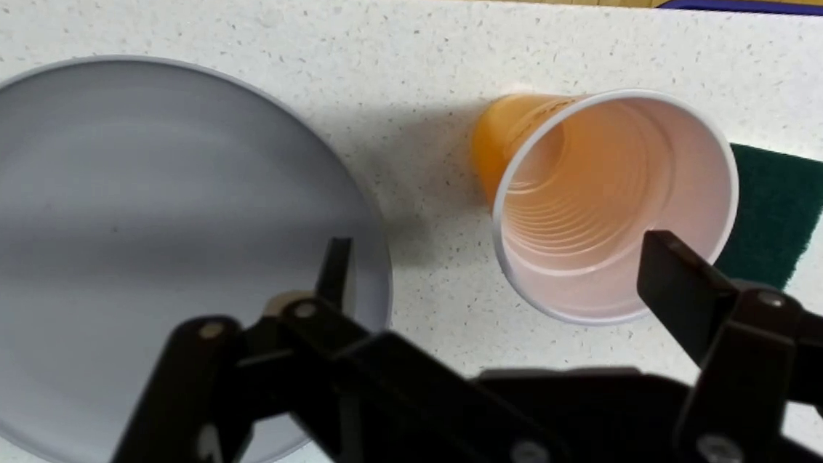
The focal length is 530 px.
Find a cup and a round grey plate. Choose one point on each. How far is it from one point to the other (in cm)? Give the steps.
Cup: at (605, 166), depth: about 27.0 cm
Round grey plate: at (142, 200), depth: about 29.2 cm
Difference across the image: about 24.6 cm
Depth difference = 29.2 - 27.0 = 2.2 cm
Straight-line distance = sqrt(difference across the image^2 + depth difference^2) = sqrt(24.6^2 + 2.2^2) = 24.7 cm
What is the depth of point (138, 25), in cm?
26.8
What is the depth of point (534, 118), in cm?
20.5
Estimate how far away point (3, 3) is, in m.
0.26
